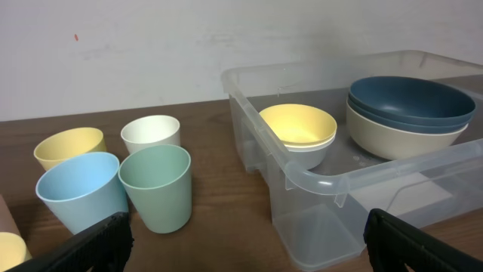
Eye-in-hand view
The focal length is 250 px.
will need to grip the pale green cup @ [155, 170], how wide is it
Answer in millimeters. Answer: 66 millimeters.
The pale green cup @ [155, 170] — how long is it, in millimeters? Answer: 100 millimeters.
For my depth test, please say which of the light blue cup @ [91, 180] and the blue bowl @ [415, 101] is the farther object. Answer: The blue bowl.
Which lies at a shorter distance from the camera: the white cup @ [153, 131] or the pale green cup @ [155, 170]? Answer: The pale green cup.
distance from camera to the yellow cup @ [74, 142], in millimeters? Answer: 336 millimeters.
